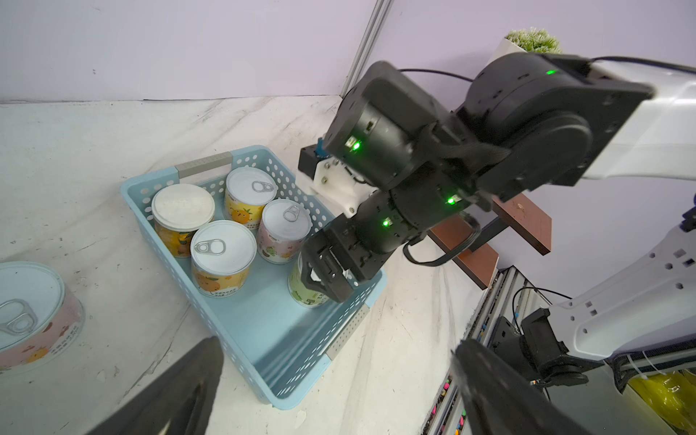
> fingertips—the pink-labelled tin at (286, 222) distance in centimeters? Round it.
29
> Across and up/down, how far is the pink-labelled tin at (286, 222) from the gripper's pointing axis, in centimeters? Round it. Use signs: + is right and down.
-8, 9
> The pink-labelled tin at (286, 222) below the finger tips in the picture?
no
